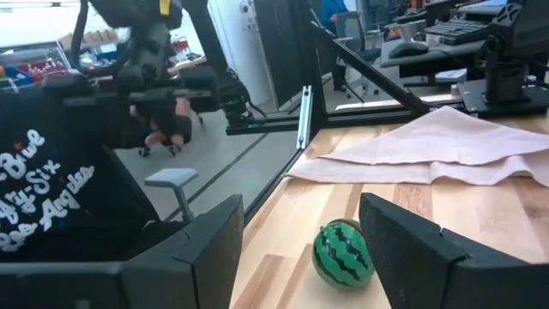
Measuring x from the photo's centre, increasing to the right, is the pale cloth located at 450,145's horizontal error positive or negative?
Positive
Splitting the photo down the middle, which half would be safe to throw away if the part of the pale cloth located at 450,145 is needed, right or left?
Left
